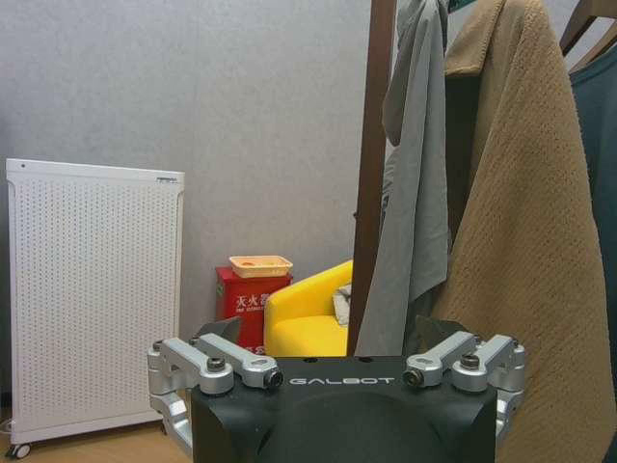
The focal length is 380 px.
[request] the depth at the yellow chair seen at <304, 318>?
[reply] 1505 millimeters
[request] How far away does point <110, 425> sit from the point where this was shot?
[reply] 1252 millimeters
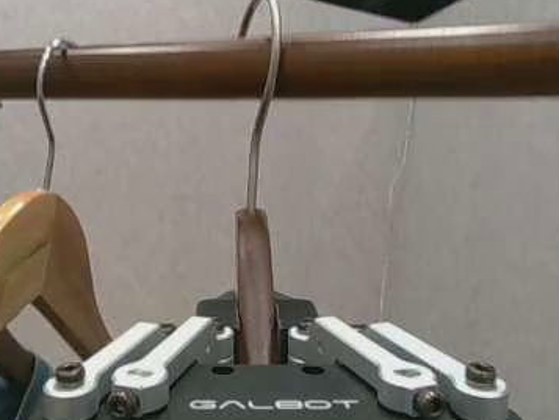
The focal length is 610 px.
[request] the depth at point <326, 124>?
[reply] 1907 millimeters
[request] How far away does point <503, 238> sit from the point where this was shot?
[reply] 1572 millimeters
